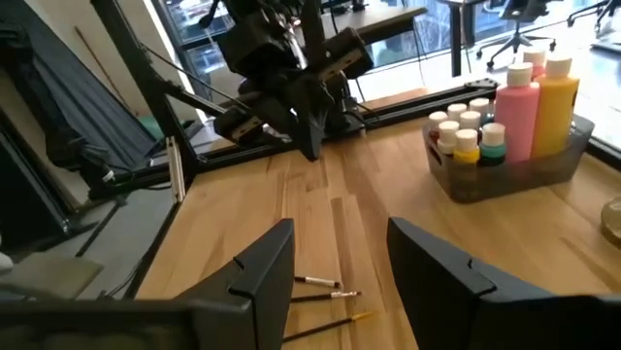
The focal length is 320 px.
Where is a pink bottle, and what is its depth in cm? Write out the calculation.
Location: (516, 93)
Opposite edges: (514, 162), (519, 64)
Apparent size = sqrt((519 - 514)^2 + (162 - 64)^2) = 98 px
Actual size ≈ 13.0 cm
Depth = focal length * actual size / apparent size = 320 * 13.0 / 98 = 42.4 cm
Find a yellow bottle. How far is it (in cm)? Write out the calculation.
Location: (557, 84)
Opposite edges: (552, 154), (559, 56)
Apparent size = sqrt((559 - 552)^2 + (154 - 56)^2) = 98 px
Actual size ≈ 12.7 cm
Depth = focal length * actual size / apparent size = 320 * 12.7 / 98 = 41.5 cm
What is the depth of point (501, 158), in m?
0.424
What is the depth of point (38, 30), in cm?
238.6
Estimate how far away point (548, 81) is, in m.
0.402
